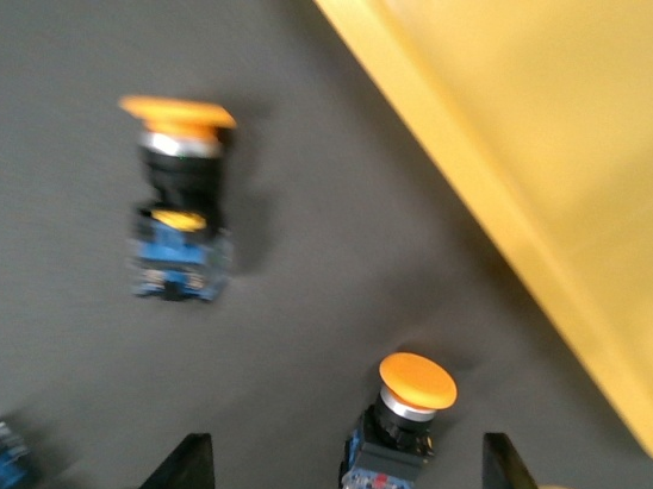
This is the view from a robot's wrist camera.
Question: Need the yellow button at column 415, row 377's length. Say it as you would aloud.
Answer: Thirty-eight millimetres

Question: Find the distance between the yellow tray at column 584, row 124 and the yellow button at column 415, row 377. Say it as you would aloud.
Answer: One hundred thirty-nine millimetres

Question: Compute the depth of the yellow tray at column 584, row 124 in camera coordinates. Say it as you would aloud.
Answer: Two hundred six millimetres

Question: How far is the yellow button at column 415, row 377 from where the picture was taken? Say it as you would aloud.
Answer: Two hundred eighteen millimetres

